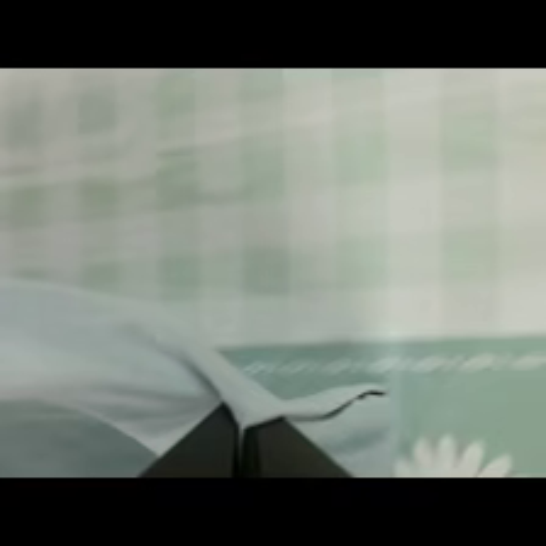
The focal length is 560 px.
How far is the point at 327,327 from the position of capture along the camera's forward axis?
450 millimetres

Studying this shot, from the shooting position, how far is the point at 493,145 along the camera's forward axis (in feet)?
1.362

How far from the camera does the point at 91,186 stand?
0.519m

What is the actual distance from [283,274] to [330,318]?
0.053 meters

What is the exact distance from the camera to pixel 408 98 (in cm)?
43.3

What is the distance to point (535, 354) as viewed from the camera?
404mm

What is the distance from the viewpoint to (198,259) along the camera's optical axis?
486mm

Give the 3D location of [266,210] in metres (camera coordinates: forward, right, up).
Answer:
(0.468, 0.025, 0.078)

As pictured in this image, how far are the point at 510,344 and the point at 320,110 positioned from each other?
23.3cm

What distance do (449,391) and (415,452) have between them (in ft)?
0.175

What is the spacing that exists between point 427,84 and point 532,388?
24.0cm

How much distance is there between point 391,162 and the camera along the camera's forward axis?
1.435ft

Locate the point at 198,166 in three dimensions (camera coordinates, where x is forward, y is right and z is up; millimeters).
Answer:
(487, -33, 120)

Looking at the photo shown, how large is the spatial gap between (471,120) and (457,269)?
4.40 inches

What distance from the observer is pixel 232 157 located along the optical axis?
478 millimetres

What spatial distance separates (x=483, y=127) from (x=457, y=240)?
0.278 feet

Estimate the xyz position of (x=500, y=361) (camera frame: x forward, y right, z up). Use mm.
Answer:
(410, 193, -42)

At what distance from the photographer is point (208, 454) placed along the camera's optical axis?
14.3cm
